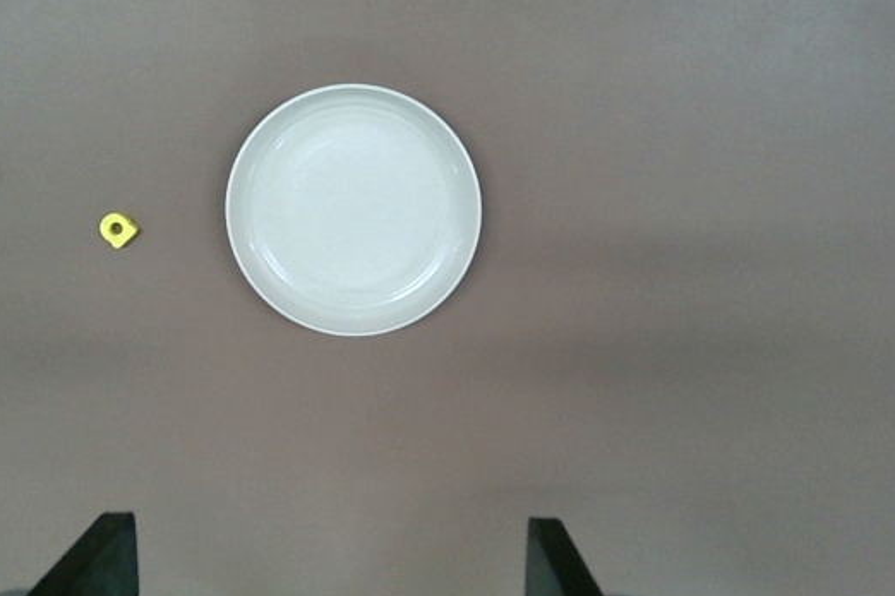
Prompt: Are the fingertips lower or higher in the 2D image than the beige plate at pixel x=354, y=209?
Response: lower

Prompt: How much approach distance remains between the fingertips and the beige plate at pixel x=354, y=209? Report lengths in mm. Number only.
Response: 384

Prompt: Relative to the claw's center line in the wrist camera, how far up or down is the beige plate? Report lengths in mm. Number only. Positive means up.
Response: 81

